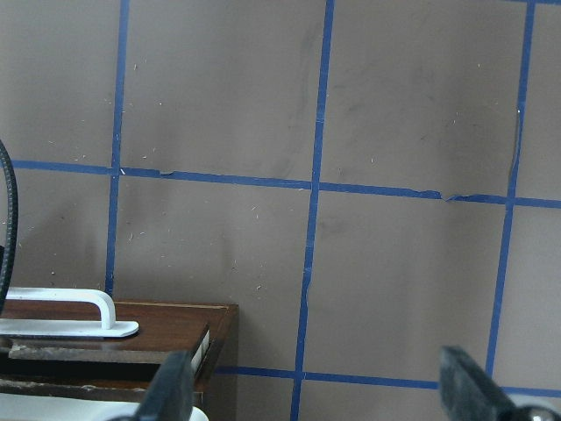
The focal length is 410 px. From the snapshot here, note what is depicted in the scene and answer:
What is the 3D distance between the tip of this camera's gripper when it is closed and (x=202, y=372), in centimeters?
20.4

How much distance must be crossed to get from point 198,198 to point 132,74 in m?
0.168

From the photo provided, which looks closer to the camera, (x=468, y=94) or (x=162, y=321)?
(x=162, y=321)

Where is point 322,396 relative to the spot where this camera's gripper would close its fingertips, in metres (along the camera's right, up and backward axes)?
(0.039, -0.176, -0.356)

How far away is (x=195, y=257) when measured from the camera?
50.4 cm

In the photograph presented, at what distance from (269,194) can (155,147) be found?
0.490ft

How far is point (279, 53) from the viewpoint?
0.485 metres

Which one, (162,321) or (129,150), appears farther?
(129,150)

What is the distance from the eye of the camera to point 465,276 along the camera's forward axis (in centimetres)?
50.4

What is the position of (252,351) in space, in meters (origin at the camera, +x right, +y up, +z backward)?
(-0.036, -0.175, -0.513)

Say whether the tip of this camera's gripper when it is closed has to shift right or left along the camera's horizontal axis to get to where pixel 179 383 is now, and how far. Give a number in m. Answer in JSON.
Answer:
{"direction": "left", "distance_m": 0.045}

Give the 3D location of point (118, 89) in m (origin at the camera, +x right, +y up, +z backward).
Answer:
(-0.196, 0.148, -0.489)

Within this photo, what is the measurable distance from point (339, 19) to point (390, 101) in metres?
0.113

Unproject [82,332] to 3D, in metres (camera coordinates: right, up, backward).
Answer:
(-0.177, -0.108, -0.363)

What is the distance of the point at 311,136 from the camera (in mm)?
492

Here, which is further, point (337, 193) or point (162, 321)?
point (337, 193)

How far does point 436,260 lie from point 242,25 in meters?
0.368

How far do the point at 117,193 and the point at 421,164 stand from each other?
372 mm

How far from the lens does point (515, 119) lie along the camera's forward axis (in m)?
0.489

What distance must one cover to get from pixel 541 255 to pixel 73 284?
22.94 inches

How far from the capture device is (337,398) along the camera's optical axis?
0.517 metres

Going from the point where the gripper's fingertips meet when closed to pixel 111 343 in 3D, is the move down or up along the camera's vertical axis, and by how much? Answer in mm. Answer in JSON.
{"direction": "down", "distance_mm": 63}

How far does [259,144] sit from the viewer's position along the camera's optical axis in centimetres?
49.3

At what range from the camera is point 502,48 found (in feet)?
1.584

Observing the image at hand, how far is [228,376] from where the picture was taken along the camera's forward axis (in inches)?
20.28
